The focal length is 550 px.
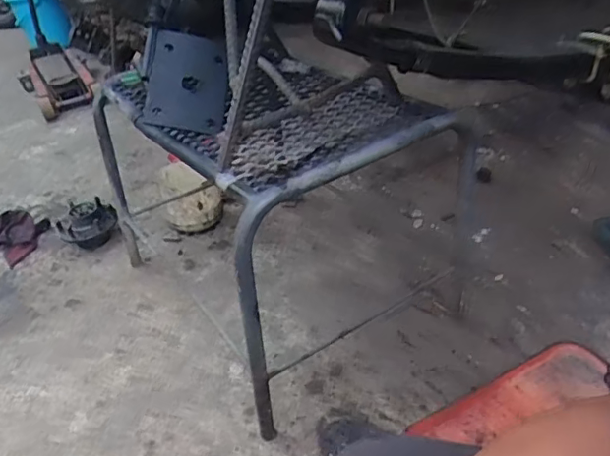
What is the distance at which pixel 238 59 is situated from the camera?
0.744m

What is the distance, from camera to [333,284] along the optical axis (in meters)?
1.259

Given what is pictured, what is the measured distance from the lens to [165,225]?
4.617 feet

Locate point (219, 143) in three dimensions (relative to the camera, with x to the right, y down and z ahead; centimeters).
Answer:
(-12.2, -12.1, 79.7)

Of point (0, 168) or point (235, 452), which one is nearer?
point (235, 452)

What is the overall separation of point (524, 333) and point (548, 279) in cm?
14.6

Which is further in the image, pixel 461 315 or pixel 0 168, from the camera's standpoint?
pixel 0 168

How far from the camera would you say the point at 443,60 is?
0.729m

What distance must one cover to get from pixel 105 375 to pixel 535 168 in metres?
1.173

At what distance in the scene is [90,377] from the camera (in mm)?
1078

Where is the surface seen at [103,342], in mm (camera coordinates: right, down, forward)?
(-418, 238, 1149)

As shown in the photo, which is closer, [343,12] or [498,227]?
[343,12]

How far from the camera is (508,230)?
1291mm

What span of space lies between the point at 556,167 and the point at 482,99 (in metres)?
0.353

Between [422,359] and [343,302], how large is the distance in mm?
237

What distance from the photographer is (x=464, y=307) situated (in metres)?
1.120

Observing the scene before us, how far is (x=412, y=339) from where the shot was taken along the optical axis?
109.1cm

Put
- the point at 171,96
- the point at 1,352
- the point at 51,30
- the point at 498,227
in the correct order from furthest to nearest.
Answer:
the point at 51,30 > the point at 498,227 > the point at 1,352 > the point at 171,96

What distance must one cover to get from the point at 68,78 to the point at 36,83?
7.11 inches

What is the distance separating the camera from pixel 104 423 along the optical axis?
3.279 feet

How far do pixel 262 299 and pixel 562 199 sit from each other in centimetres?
78.3

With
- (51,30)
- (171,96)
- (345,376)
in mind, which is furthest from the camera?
(51,30)

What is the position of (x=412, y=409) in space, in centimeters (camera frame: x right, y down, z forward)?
(18.7, 31.6, 96.3)
